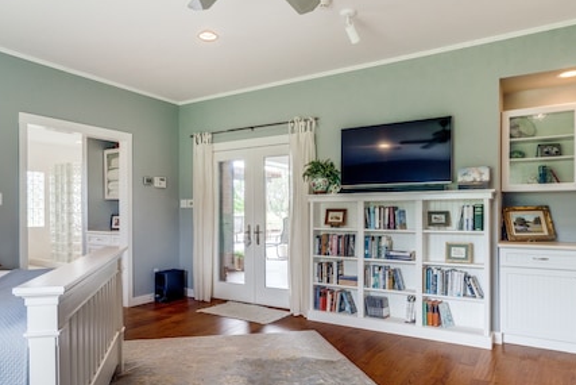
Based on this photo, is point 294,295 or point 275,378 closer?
point 275,378

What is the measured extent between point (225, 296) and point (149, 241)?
128 cm

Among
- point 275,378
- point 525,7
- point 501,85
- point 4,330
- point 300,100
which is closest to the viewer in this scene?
point 4,330

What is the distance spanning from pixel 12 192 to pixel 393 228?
12.5 feet

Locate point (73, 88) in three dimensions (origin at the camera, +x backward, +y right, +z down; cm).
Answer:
(-422, -238, -115)

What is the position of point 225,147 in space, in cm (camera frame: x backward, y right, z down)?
(-524, -85, -58)

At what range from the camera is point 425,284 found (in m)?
3.91

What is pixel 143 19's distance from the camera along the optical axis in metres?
3.18

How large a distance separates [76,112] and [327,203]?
2996 mm

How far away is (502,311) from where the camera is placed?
12.2 feet

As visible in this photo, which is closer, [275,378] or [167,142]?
[275,378]

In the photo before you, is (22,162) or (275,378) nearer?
(275,378)

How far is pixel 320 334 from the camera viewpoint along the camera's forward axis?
12.6 feet

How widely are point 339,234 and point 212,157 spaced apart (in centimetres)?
206

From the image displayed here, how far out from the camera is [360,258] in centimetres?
412

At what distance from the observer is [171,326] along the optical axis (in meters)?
3.94

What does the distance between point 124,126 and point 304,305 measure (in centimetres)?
310

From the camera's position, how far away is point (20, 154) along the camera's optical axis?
3.69 meters

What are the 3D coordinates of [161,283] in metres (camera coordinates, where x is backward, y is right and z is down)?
(-5.00, -1.70, 1.21)

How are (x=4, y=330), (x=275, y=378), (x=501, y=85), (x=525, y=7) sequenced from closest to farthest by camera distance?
(x=4, y=330) < (x=275, y=378) < (x=525, y=7) < (x=501, y=85)

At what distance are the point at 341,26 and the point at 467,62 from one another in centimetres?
134

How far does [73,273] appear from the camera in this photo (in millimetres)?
1555

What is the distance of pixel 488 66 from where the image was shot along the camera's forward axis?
155 inches
